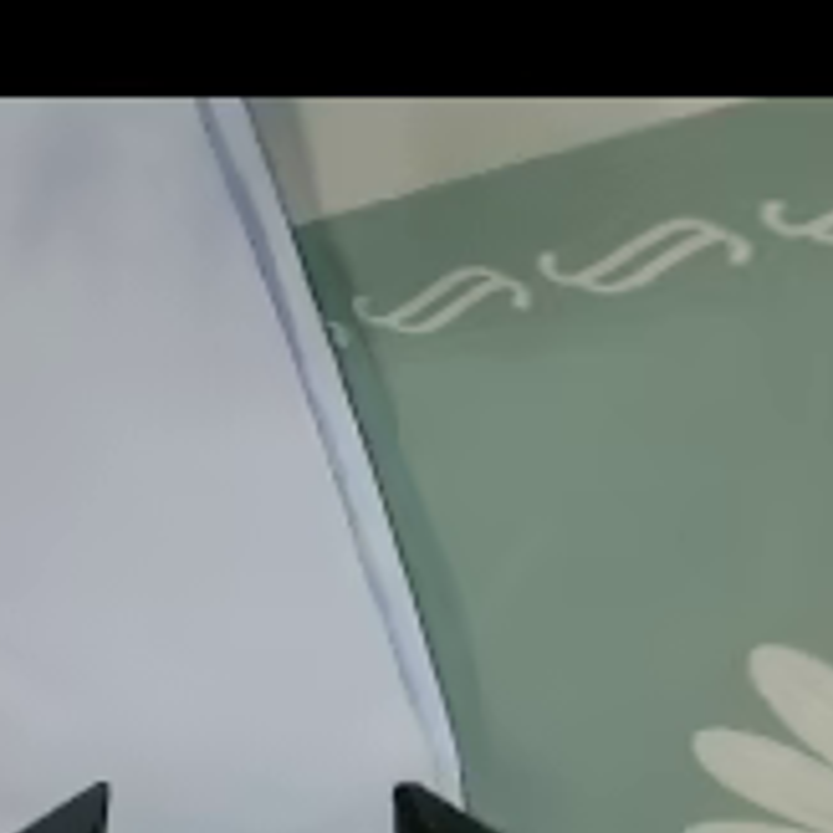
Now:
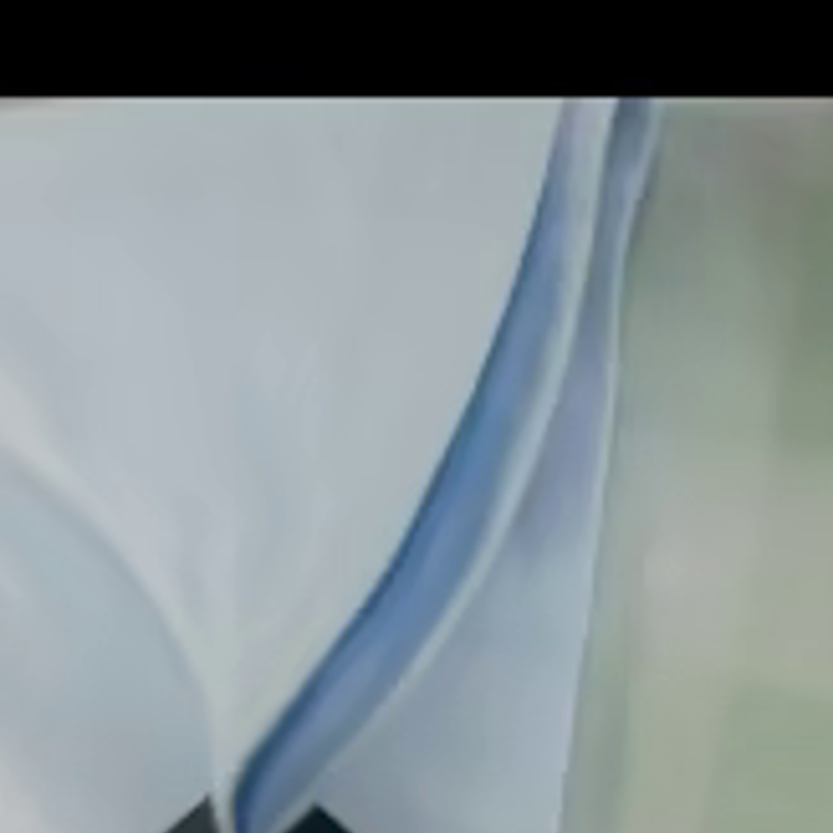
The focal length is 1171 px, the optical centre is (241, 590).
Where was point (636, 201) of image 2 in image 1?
out of view
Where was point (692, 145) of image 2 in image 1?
out of view
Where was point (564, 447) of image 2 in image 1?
out of view
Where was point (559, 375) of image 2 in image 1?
out of view
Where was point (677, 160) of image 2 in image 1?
out of view
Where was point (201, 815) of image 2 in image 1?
on the gripper
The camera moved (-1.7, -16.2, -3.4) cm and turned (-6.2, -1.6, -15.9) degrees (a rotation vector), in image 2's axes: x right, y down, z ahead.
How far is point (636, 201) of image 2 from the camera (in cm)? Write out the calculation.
Same point in image 1: out of view, so can't triangulate
Depth by eye ≈ 18.8 cm
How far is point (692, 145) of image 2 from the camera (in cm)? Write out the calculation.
Same point in image 1: out of view, so can't triangulate
Depth by eye ≈ 18.1 cm
